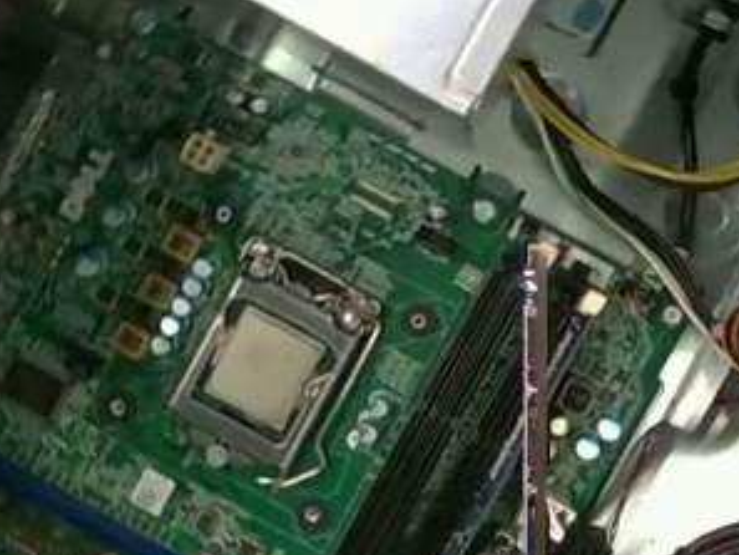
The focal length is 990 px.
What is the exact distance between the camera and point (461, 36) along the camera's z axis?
18.8cm

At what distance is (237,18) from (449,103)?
16.9 cm

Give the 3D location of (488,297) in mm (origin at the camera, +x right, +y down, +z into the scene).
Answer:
(40, 6, 326)

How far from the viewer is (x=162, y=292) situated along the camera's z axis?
1.100 feet

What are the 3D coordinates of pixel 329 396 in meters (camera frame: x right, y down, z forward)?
(-0.012, 0.039, 0.335)

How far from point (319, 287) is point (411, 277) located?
0.102ft

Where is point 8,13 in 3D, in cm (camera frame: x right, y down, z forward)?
(-10.7, -7.9, 30.0)

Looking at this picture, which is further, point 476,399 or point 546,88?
point 476,399

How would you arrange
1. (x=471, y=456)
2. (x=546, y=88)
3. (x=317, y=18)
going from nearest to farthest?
(x=317, y=18) → (x=546, y=88) → (x=471, y=456)

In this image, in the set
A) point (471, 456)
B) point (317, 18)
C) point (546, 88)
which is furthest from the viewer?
point (471, 456)

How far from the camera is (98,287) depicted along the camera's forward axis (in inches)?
13.59

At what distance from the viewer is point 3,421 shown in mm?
352

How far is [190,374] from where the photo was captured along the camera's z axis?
33.8 cm

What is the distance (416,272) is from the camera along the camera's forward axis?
33.4 cm

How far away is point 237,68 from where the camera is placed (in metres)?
0.336

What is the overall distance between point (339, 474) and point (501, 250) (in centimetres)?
9.3

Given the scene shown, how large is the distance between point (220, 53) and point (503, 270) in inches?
4.74

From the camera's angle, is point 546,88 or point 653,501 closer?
point 546,88

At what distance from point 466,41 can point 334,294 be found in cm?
15.8

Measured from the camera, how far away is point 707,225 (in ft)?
1.091

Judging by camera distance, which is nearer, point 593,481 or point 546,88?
point 546,88

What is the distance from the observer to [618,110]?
1.091 feet

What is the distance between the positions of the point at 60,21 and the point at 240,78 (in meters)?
0.058
